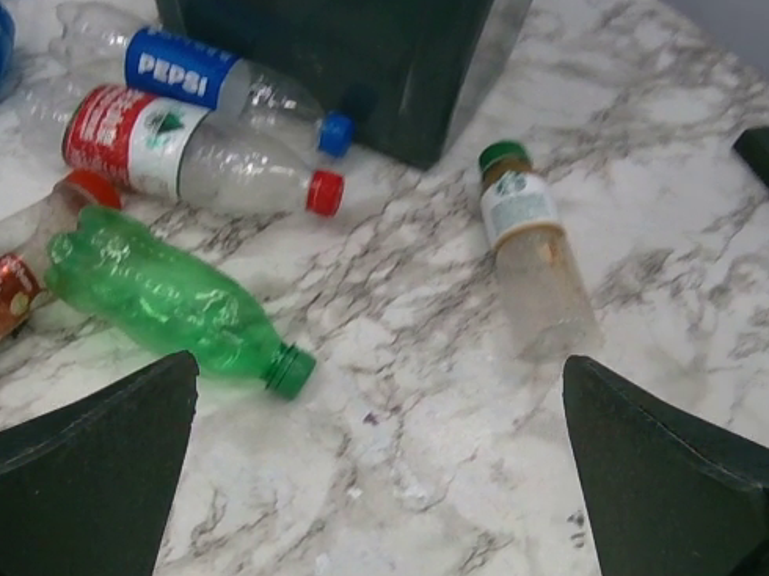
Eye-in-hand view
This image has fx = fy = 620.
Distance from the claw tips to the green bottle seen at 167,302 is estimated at 22.8 cm.
